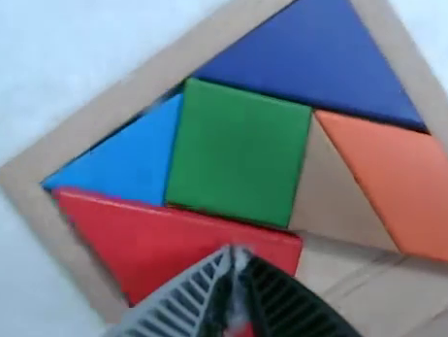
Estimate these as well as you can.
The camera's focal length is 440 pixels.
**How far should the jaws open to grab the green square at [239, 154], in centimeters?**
3.4 centimeters

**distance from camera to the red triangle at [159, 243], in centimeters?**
12.1 centimeters

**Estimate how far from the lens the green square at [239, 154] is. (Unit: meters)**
0.115 meters

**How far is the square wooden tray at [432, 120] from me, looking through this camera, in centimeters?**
11.5 centimeters

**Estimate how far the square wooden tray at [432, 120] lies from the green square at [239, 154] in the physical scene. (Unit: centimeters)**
5.1 centimeters

